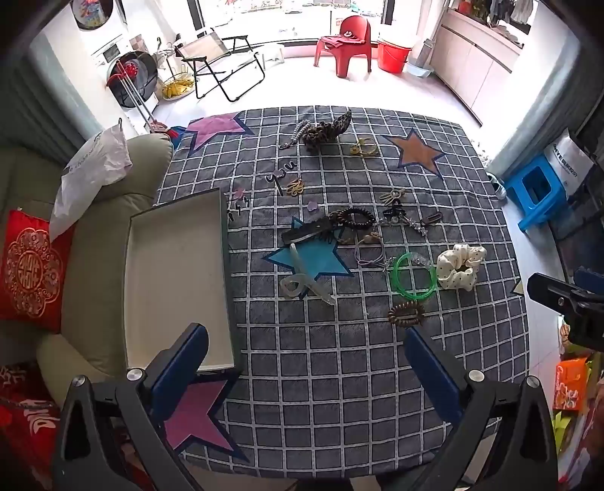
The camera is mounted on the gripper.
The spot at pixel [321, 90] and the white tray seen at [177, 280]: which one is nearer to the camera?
It looks like the white tray seen at [177, 280] is nearer.

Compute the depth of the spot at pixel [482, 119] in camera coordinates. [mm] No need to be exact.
1188 mm, roughly.

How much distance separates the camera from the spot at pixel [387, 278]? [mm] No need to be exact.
It's roughly 346 mm from the lens.

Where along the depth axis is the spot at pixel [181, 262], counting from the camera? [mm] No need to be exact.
The camera is 360 mm from the spot at pixel [181, 262].

